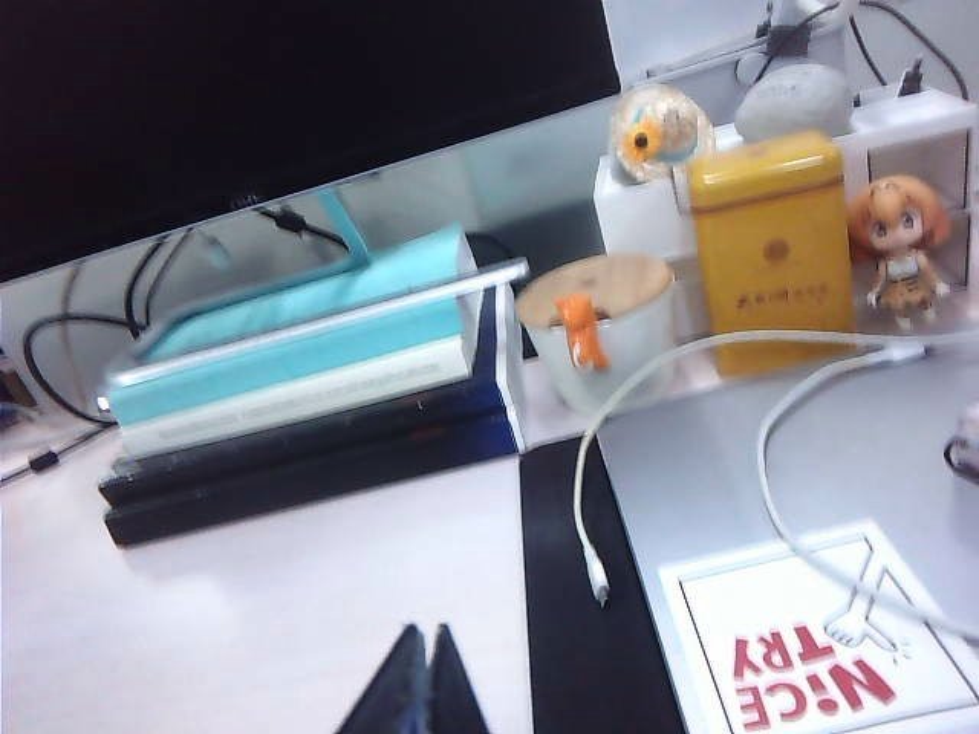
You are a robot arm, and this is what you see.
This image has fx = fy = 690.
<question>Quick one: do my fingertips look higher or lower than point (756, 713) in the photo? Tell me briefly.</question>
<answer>The fingertips are higher in the photo.</answer>
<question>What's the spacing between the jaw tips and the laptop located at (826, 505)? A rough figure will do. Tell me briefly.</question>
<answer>Roughly 0.27 meters.</answer>
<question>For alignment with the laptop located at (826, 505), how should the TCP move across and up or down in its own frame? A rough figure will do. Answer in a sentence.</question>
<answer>You'd move 0.15 meters to the right and 0.14 meters down.</answer>
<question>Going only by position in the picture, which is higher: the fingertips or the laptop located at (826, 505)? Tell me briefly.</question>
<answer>The laptop located at (826, 505) is higher in the picture.</answer>
